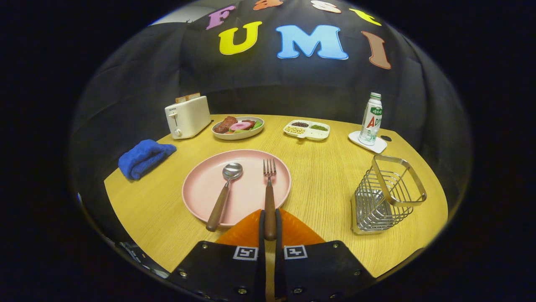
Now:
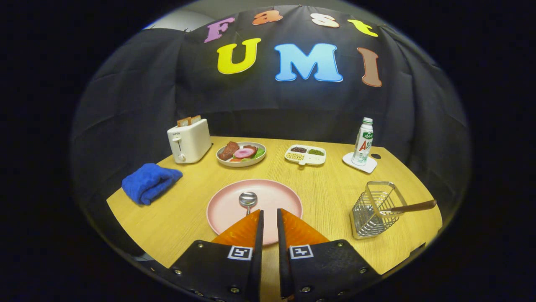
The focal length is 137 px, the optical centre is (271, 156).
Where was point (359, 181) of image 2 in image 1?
[366, 161]
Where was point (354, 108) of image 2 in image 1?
[361, 87]
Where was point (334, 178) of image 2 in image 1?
[336, 155]
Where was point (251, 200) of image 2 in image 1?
[236, 172]
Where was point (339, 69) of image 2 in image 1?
[344, 48]
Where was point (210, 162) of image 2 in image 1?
[206, 136]
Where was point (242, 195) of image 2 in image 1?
[227, 167]
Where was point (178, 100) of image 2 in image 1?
[182, 82]
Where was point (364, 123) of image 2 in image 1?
[372, 98]
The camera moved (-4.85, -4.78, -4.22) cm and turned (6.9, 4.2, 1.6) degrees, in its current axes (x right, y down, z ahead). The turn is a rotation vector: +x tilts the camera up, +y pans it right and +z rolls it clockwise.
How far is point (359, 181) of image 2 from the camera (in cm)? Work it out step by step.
In image 1: (366, 161)
Lens distortion: too large to triangulate
Estimated depth ≈ 38.3 cm
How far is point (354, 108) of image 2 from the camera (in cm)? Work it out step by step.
In image 1: (361, 87)
Lens distortion: too large to triangulate
Estimated depth ≈ 61.8 cm
